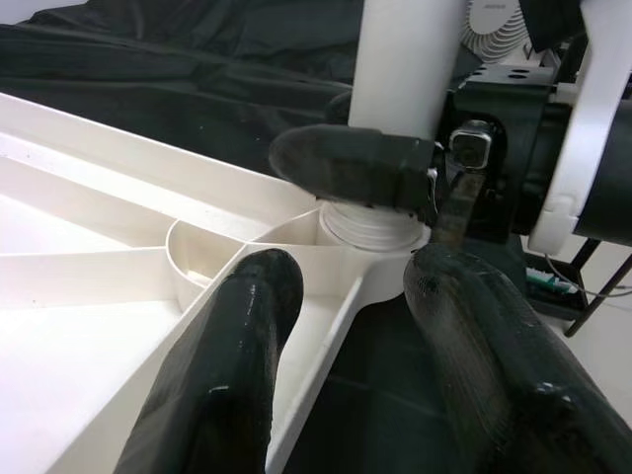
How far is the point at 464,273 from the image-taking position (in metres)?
0.077

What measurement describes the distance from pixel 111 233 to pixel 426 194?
0.541 feet

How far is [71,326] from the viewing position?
0.167m

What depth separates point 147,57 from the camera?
48.9 cm

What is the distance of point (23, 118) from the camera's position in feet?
0.810

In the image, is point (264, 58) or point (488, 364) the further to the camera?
point (264, 58)

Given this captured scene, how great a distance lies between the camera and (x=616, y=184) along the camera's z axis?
0.363 feet

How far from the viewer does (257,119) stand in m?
0.370

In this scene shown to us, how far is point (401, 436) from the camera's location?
146mm

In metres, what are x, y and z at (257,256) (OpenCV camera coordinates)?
(-0.014, 0.005, 0.091)

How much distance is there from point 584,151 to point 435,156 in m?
0.040

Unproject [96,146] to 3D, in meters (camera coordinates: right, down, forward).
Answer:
(-0.131, -0.052, 0.234)

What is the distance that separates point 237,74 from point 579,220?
1.414 ft

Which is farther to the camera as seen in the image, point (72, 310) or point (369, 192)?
point (72, 310)

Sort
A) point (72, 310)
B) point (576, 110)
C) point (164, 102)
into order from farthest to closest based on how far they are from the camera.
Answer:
1. point (164, 102)
2. point (72, 310)
3. point (576, 110)

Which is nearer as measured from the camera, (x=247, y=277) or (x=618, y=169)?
(x=247, y=277)

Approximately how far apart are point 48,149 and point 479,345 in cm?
27.8

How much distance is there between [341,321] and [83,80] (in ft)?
1.368

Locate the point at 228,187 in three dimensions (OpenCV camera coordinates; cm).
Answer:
(-4.8, -2.6, 21.2)

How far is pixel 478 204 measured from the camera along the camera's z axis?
0.129 meters

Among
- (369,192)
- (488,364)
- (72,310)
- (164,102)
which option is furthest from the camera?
(164,102)

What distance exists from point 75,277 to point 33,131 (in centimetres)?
13.8

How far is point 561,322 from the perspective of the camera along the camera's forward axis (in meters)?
0.939
